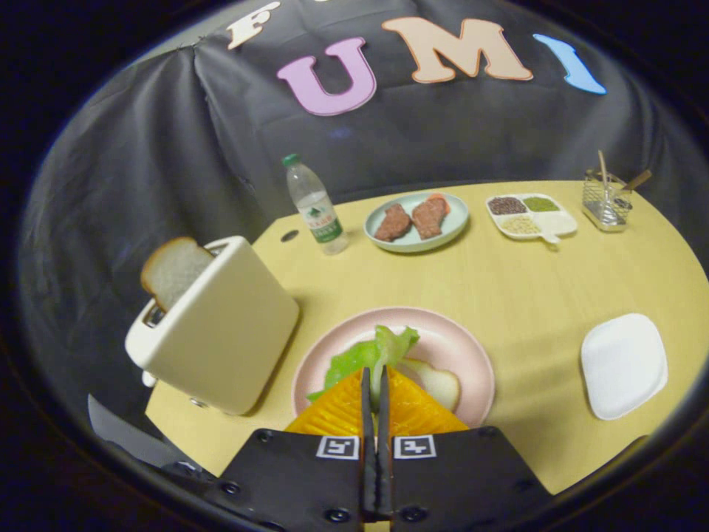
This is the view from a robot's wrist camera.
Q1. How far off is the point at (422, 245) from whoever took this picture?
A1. Approximately 15.1 inches

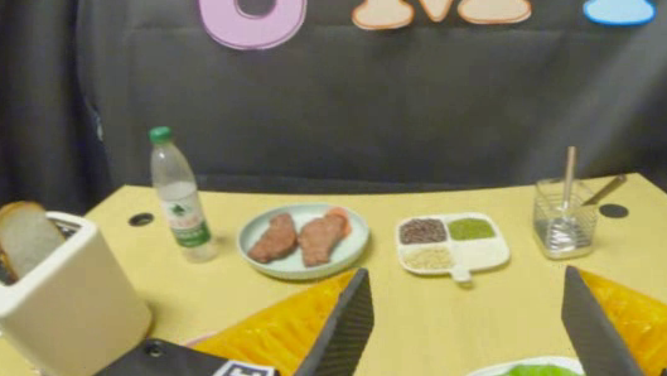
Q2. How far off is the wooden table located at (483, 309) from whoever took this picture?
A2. Approximately 19.1 inches

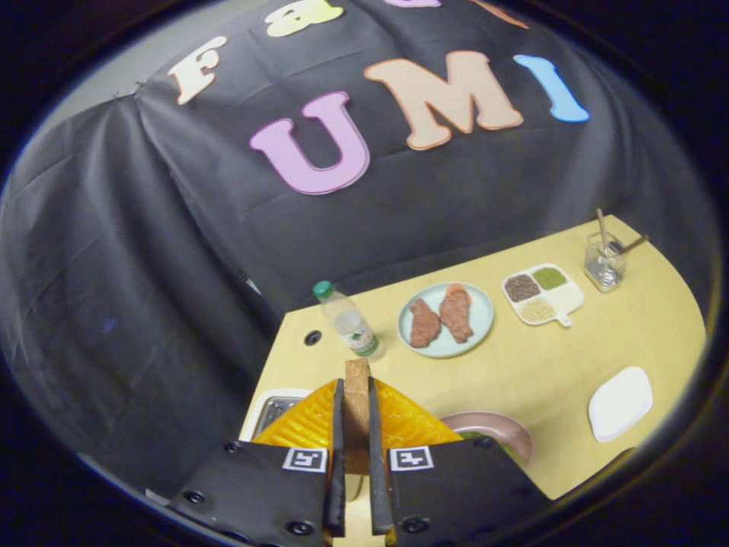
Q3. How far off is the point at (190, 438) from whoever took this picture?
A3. Approximately 16.9 inches

